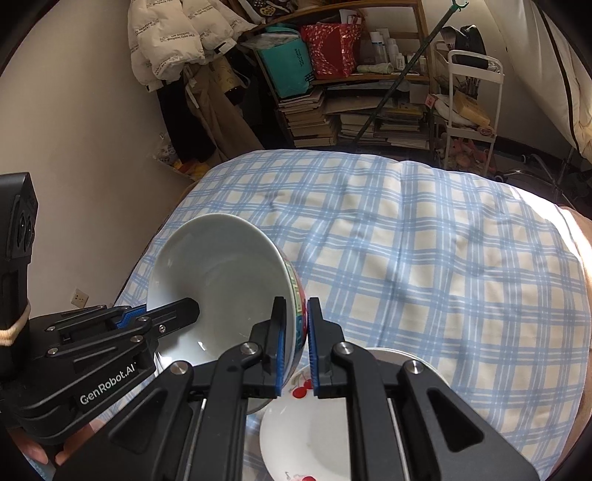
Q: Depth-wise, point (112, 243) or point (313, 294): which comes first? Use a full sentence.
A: In the comparison between point (112, 243) and point (313, 294), the closer to the camera is point (313, 294).
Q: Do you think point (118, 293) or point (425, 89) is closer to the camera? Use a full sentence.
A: Of point (118, 293) and point (425, 89), the shallower in depth is point (425, 89).
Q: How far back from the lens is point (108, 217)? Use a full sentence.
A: Point (108, 217) lies at roughly 0.850 m from the camera.
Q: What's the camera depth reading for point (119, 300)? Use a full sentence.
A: The distance from the camera to point (119, 300) comes out to 0.395 m.
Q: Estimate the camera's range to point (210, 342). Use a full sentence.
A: Point (210, 342) is at a depth of 0.148 m.
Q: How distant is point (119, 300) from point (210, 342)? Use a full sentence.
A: The Euclidean distance from point (210, 342) to point (119, 300) measures 0.422 m.
